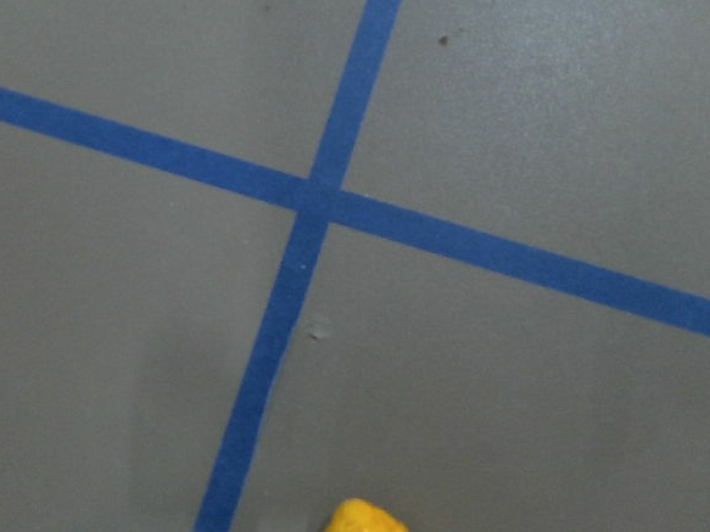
Say whether the point at (603, 314) is located less than 3 inches from the camera that shot this. No.
So how far away from us is the point at (83, 368) in this picture? Tell me briefly. Depth: 6.5 inches.
Depth to the point at (45, 315), please. Answer in a sentence. It's roughly 6.6 inches from the lens.
Checking: how far is the point at (42, 175) from my camera right now? Answer in a sentence. Its depth is about 6.7 inches.
Taking depth into account, what's the distance between the point at (317, 21) and the point at (42, 175)? Tell me briefly. About 3.7 inches apart.
